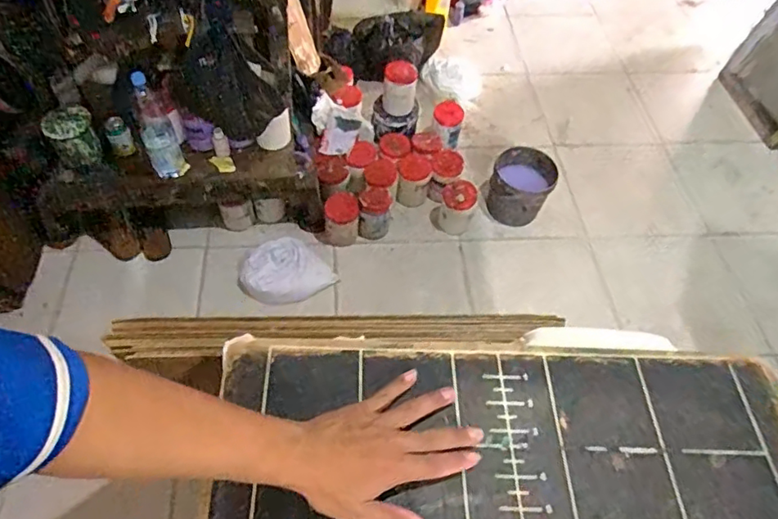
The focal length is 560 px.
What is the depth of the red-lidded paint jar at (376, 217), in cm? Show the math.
Opposite edges: (376, 186), (376, 240)
True size ≈ 16.7 cm
Apparent size = 240 - 186 = 54 px
Distance = focal length · true size / apparent size = 560 · 16.7 / 54 = 173.2 cm
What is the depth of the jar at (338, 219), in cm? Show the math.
Opposite edges: (344, 190), (339, 247)
True size ≈ 17.7 cm
Apparent size = √((344 - 339)² + (247 - 190)²) = 57 px
Distance = focal length · true size / apparent size = 560 · 17.7 / 57 = 173.9 cm
